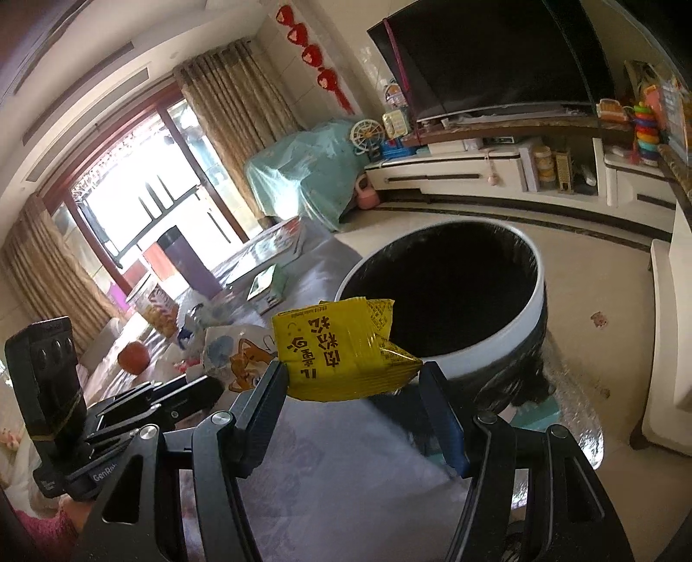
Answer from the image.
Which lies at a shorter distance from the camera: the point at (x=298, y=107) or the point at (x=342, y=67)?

point at (x=342, y=67)

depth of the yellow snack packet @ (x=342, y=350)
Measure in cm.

12.5

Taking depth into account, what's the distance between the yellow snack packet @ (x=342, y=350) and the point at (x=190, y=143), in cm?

313.3

